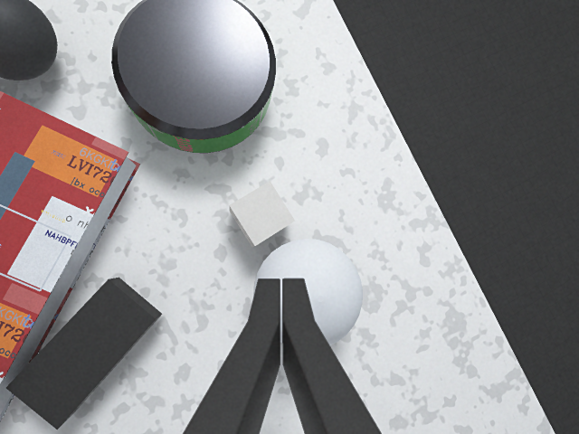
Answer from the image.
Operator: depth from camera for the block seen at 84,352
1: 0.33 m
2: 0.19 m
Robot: 2: 0.19 m
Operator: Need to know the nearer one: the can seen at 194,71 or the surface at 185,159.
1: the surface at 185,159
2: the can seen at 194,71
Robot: 2: the can seen at 194,71
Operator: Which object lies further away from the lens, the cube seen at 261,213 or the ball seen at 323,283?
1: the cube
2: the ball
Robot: 1: the cube
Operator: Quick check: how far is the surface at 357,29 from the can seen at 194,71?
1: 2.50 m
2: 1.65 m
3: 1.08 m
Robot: 3: 1.08 m
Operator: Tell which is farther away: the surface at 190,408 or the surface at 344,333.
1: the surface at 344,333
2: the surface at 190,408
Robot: 2: the surface at 190,408
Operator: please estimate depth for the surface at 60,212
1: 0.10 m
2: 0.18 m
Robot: 2: 0.18 m
